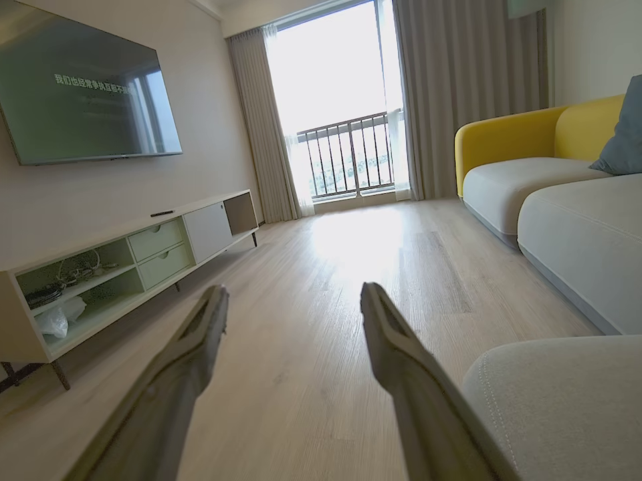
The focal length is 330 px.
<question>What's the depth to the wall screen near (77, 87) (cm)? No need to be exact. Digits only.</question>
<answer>154</answer>
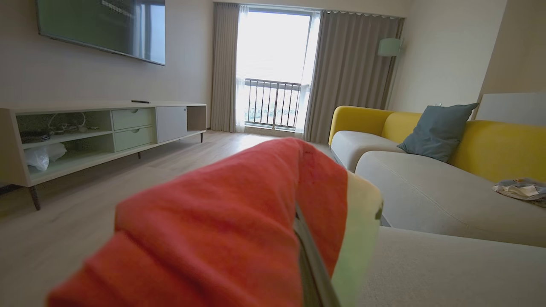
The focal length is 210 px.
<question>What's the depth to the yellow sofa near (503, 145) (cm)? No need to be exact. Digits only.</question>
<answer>105</answer>
